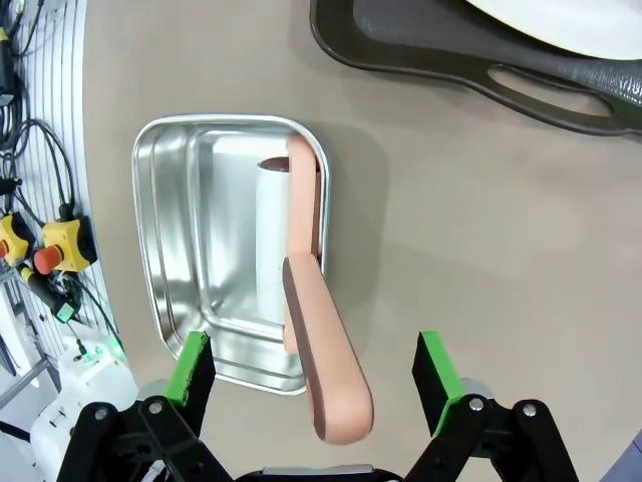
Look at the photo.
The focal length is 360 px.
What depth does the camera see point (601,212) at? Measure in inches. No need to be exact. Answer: ~8 in
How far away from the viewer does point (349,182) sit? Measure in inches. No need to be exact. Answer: ~9 in
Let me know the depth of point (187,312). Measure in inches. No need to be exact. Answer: ~11 in
